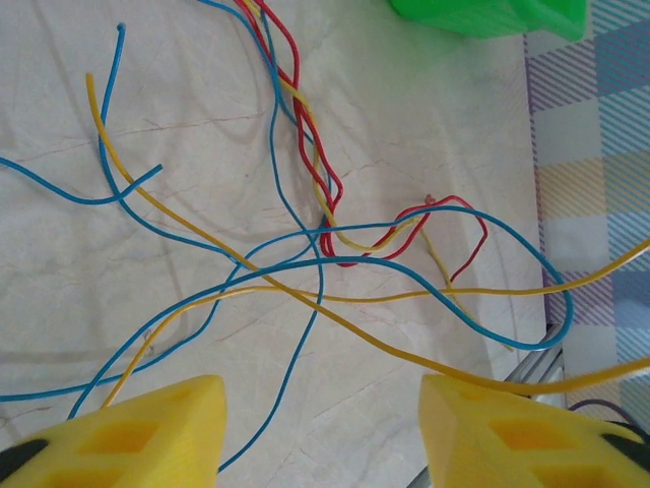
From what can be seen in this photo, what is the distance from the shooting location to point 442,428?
7.9cm

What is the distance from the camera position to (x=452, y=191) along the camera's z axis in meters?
0.377

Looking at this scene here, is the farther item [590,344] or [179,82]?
[590,344]

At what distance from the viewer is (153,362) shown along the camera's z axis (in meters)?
0.164

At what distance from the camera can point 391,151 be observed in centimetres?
30.2

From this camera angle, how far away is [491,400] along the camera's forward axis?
0.075 meters

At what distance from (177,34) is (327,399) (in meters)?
0.208

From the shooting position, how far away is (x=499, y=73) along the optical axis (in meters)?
0.492

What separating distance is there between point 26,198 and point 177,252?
58 millimetres

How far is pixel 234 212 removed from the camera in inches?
7.71

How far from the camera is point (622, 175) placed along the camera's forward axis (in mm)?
581

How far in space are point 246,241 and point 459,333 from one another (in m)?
0.258

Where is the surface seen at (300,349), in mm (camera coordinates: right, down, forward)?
(-11, 58, 224)

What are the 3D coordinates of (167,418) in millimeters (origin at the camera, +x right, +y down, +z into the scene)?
(-27, 31, 70)

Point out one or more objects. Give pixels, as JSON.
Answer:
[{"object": "blue cable", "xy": [278, 398]}]

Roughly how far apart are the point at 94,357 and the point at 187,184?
3.13 inches

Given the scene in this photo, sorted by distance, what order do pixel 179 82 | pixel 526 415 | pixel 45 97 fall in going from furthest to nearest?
pixel 179 82 > pixel 45 97 > pixel 526 415

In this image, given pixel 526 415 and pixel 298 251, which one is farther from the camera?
pixel 298 251
